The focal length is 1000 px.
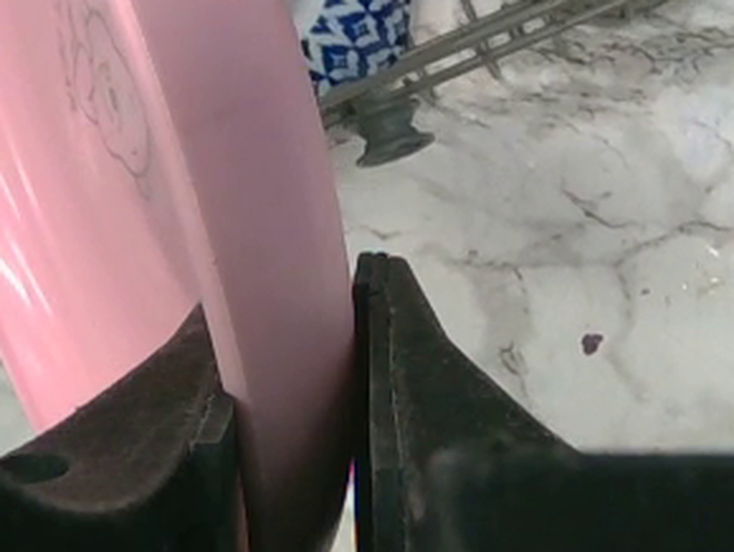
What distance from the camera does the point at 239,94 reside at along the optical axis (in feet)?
0.296

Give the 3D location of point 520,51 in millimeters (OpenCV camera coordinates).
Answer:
(65, -96, 415)

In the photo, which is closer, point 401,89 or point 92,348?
point 92,348

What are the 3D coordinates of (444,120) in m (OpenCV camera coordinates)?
(0.033, -0.068, 0.424)

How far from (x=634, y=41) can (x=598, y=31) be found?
0.015 metres

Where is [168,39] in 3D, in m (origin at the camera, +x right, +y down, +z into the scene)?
(-0.017, -0.020, 0.083)

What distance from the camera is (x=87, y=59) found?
7.44 inches

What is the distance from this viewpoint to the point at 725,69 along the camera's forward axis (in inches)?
15.57

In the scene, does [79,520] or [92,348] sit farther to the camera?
[92,348]

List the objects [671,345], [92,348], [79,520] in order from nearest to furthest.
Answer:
[79,520] → [92,348] → [671,345]

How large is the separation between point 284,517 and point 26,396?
0.152 m

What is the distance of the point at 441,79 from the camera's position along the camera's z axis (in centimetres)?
41.8

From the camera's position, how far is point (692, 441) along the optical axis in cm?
40.4

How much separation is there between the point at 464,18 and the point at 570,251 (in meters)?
0.109

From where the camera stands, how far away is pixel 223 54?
0.089 m

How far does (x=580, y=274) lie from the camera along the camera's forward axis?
0.412m

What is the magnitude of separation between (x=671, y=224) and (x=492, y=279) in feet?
0.252

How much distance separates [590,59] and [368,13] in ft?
0.317

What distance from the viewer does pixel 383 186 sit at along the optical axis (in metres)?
0.432

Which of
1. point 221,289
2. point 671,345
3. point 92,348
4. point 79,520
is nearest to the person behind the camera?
point 79,520

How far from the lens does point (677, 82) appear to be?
1.314ft

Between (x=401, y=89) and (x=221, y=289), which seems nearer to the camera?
(x=221, y=289)
